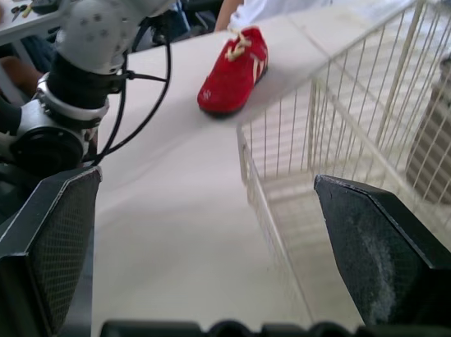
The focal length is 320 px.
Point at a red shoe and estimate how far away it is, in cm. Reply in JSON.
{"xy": [241, 65], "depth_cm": 45.7}
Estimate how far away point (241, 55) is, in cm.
46.0
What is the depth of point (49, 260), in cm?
6.6
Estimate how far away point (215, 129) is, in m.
0.432
